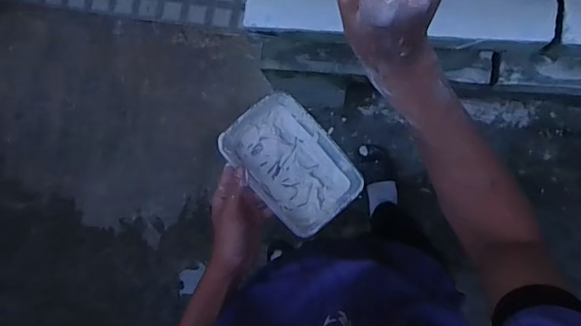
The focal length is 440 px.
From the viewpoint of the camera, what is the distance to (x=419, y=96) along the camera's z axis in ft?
1.216

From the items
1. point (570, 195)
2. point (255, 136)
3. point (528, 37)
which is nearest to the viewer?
point (255, 136)

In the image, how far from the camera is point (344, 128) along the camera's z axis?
1.579 m

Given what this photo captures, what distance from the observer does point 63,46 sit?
68.27 inches

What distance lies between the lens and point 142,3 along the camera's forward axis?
5.660ft

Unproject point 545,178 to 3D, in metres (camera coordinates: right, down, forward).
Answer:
(0.861, 0.052, 1.500)

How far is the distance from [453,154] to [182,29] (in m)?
1.497

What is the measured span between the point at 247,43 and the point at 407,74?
1371 millimetres

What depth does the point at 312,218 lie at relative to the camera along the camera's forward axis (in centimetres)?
58.1

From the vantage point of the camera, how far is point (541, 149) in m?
1.498

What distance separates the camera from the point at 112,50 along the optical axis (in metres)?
1.715

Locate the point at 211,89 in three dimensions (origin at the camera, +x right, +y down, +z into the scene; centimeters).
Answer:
(-29.5, -27.3, 165.9)

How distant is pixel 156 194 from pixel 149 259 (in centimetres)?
23.6

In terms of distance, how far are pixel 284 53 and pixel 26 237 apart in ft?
4.182

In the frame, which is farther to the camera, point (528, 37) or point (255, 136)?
point (528, 37)

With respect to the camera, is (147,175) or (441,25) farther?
(147,175)

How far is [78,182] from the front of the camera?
1.647 meters

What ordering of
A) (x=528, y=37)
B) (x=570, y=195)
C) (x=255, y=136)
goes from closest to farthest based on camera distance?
(x=255, y=136) → (x=528, y=37) → (x=570, y=195)

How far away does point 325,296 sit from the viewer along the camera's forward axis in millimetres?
508

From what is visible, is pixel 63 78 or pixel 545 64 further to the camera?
pixel 63 78

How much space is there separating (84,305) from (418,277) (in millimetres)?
1450

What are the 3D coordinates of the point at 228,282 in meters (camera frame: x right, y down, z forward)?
(-0.075, 0.145, 0.540)

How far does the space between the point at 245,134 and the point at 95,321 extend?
1348 mm
